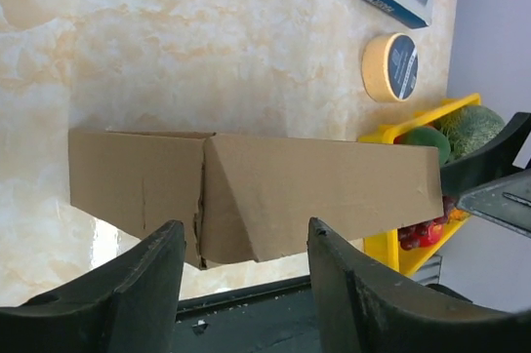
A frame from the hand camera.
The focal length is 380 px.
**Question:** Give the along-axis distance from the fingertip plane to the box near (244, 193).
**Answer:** 2.8 centimeters.

